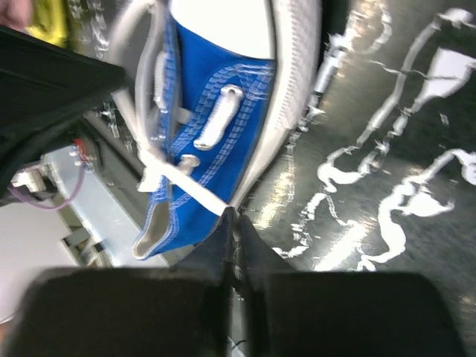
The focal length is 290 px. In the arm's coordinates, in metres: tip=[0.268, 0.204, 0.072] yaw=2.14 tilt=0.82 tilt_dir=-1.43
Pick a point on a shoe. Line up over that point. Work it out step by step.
Shoe: pixel (233, 81)
Spot straight below the gripper: (307, 173)
Gap right in the image ≈ -0.021 m
Gap up in the image ≈ 0.062 m
Image right, in the arm's axes = (cos(yaw), sin(yaw)) = (cos(2.14), sin(2.14)) = (-0.539, 0.842)
Image up, in the arm's axes = (-sin(yaw), cos(yaw)) = (-0.842, -0.539)
Move = gap right · image right + gap up · image up = -0.021 · (-0.539, 0.842) + 0.062 · (-0.842, -0.539) = (-0.041, -0.051) m
Target = tip + move = (0.268, 0.204) + (-0.041, -0.051) = (0.227, 0.153) m
Distance to move = √((-0.041)² + (-0.051)²) = 0.065 m
Lined up already (within 0.02 m)? 0.065 ≥ 0.02, so no
